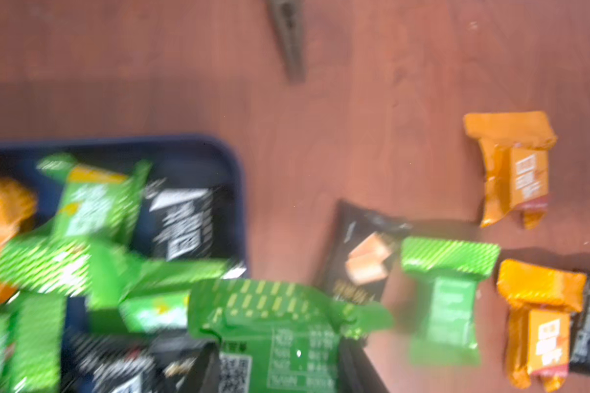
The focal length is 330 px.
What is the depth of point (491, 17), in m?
0.262
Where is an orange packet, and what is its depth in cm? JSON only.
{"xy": [516, 139], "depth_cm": 25.3}
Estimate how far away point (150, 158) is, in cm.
19.8
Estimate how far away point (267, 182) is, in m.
0.227
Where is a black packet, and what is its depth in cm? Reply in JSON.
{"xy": [369, 236], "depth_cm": 22.4}
